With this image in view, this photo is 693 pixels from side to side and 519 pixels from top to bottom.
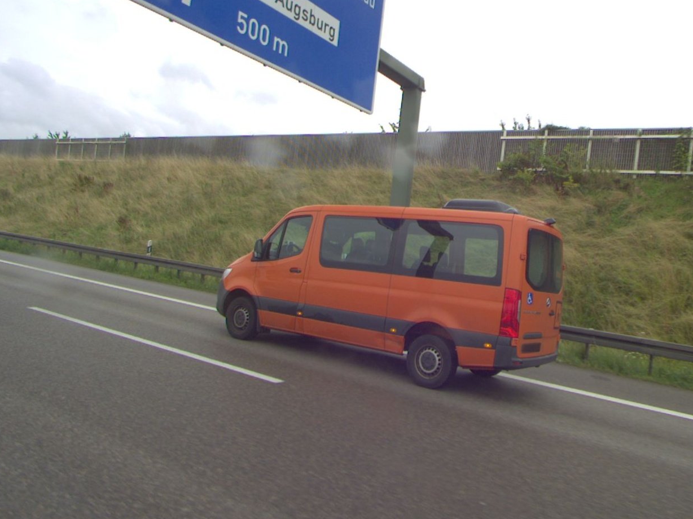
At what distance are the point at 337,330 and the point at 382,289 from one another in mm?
995

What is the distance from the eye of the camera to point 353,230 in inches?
315

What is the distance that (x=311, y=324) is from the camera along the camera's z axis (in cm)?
856

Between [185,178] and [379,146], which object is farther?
[185,178]

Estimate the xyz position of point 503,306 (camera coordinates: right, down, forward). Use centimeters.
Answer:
(193, 56, 662)

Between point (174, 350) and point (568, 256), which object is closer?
point (568, 256)

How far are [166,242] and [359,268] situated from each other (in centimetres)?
2122

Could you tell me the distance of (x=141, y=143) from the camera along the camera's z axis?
148 ft

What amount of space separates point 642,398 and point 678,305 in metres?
7.68

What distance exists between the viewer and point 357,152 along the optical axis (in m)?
31.8

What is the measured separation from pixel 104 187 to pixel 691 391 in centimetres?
3728

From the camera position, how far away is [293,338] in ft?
28.6

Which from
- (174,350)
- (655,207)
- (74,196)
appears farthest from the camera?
(74,196)

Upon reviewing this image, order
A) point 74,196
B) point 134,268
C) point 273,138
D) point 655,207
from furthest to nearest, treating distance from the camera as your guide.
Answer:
point 74,196 > point 273,138 > point 134,268 > point 655,207

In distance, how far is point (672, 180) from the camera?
21.0 m

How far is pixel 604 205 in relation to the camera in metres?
20.0

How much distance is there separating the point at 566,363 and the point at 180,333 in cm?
625

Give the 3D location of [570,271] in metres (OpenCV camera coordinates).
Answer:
(2.60, 0.13, 6.20)

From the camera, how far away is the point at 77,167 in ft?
151

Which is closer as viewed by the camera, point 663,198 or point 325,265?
point 325,265

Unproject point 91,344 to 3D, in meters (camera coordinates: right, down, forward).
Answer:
(-3.27, 1.08, 7.79)

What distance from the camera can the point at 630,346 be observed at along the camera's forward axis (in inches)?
425

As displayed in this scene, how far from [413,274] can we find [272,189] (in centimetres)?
2459
